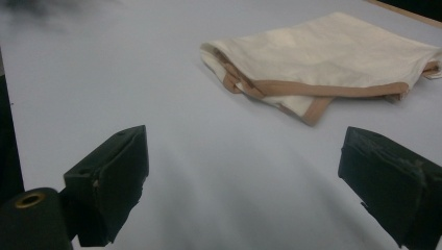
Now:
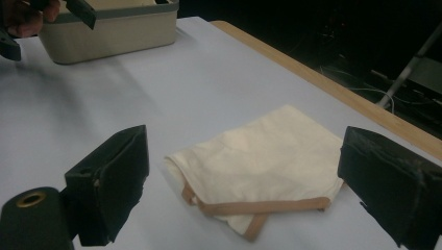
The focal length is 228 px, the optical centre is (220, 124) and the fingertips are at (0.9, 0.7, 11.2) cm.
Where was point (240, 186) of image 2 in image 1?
[293, 72]
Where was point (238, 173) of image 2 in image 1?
[288, 62]
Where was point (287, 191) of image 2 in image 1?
[350, 78]
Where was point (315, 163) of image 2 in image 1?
[381, 57]
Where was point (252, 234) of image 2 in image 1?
[313, 117]
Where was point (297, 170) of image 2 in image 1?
[359, 64]
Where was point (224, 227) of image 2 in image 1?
[277, 112]
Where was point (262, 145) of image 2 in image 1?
[312, 43]
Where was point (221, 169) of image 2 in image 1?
[268, 58]
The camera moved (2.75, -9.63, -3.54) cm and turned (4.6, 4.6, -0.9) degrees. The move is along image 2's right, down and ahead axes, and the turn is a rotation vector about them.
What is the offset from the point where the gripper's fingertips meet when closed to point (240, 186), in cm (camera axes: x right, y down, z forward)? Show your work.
Match in image 1: (293, 72)
Lens distortion: small
Corrected for the turn = (293, 72) rotated by (-4.6, -4.6, 0.9) degrees = (273, 93)
Shift in y = 93 - 186 = -93 px
Pixels from centre = 93 - 124 = -31 px
Depth = (focal length * move down - pixels from centre * move ahead) / shift = (228 * (-9.63) - (-31) * (-3.54)) / (-93) = (-2195.64 - 109.74) / (-93) = -2305.38 / (-93) = 24.8 cm
Right of the camera = (x - centre x) * depth / focal length = (240 - 220) * 24.8 / 228 = 2.2 cm
Down from the camera = (y - centre y) * depth / focal length = (186 - 124) * 24.8 / 228 = 6.7 cm
Offset = (right, down, depth) - fingertips = (2.2, 6.7, 24.8) - (0.9, 0.7, 11.2) = (1.3, 6.0, 13.6) cm
Between the fingers? no
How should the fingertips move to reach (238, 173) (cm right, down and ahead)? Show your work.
Match in image 1: (288, 62)
Lens distortion: small
Corrected for the turn = (288, 62) rotated by (-4.6, -4.6, 0.9) degrees = (268, 83)
Shift in y = 83 - 173 = -90 px
Pixels from centre = 83 - 124 = -41 px
Depth = (focal length * move down - pixels from centre * move ahead) / shift = (228 * (-9.63) - (-41) * (-3.54)) / (-90) = (-2195.64 - 145.14) / (-90) = -2340.78 / (-90) = 26.0 cm
Right of the camera = (x - centre x) * depth / focal length = (238 - 220) * 26.0 / 228 = 2.1 cm
Down from the camera = (y - centre y) * depth / focal length = (173 - 124) * 26.0 / 228 = 5.6 cm
Offset = (right, down, depth) - fingertips = (2.1, 5.6, 26.0) - (0.9, 0.7, 11.2) = (1.2, 4.9, 14.8) cm
Between the fingers? no
